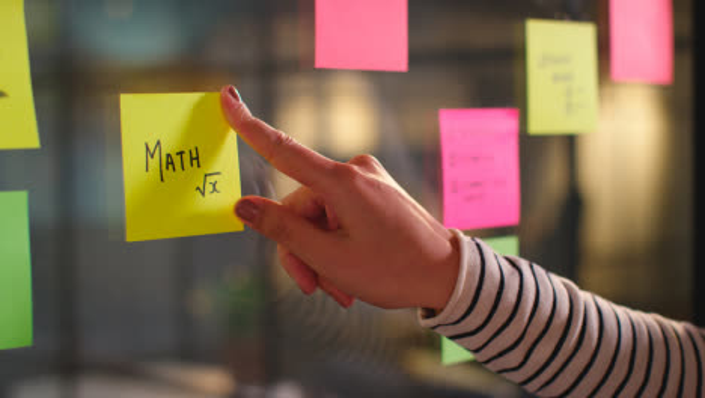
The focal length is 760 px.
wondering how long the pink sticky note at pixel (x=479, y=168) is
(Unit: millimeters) 78
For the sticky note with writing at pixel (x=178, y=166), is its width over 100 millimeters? No.
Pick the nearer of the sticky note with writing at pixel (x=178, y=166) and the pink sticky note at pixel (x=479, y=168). sticky note with writing
